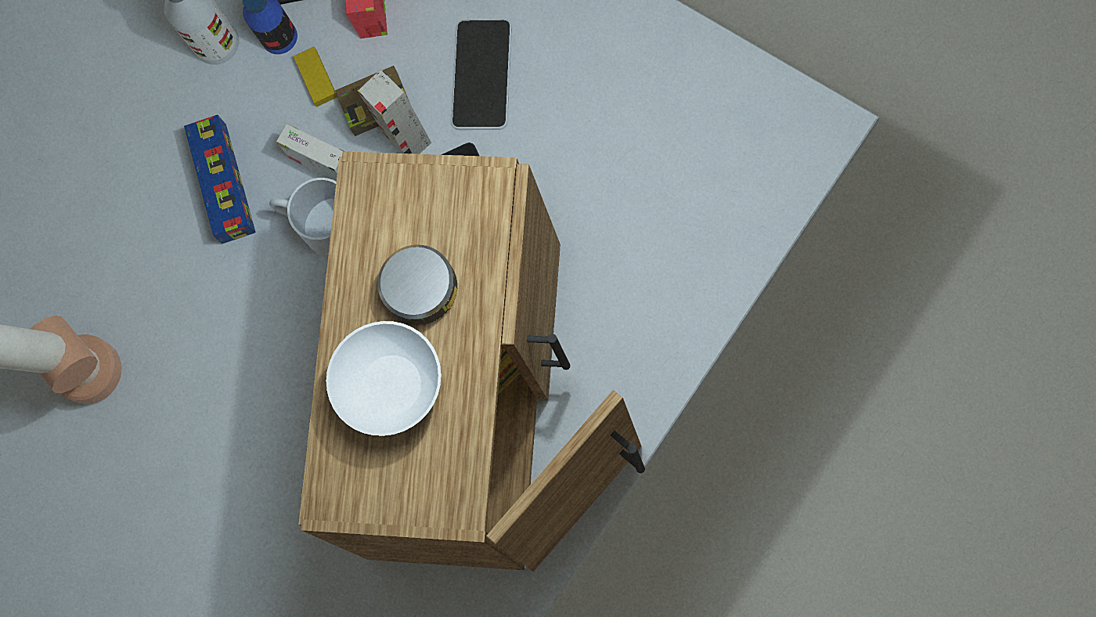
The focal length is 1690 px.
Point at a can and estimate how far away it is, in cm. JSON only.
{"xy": [417, 284], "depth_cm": 185.4}
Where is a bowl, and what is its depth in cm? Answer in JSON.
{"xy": [383, 378], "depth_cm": 186.5}
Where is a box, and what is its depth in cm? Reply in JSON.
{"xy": [394, 114], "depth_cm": 213.2}
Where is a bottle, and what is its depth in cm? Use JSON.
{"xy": [270, 25], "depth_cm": 225.8}
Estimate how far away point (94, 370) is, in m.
2.214
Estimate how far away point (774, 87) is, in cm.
224.9
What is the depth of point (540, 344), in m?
2.079
